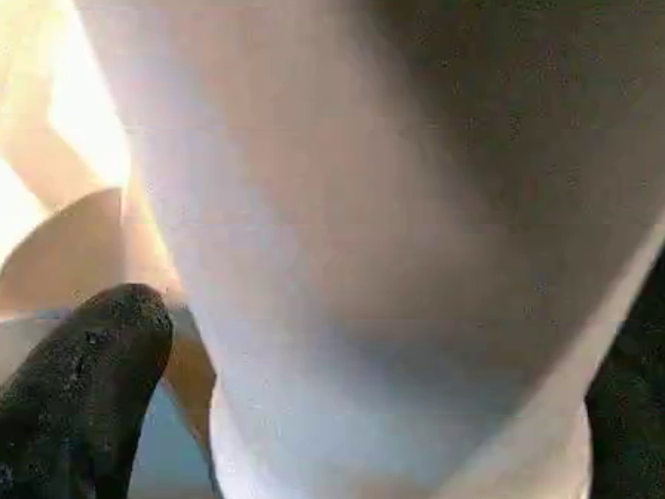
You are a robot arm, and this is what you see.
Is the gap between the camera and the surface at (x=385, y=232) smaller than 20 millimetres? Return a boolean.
false
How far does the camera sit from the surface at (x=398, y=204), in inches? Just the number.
1.7
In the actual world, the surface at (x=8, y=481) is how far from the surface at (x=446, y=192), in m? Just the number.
0.049
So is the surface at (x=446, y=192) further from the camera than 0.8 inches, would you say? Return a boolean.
true
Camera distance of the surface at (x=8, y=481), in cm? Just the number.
5.4
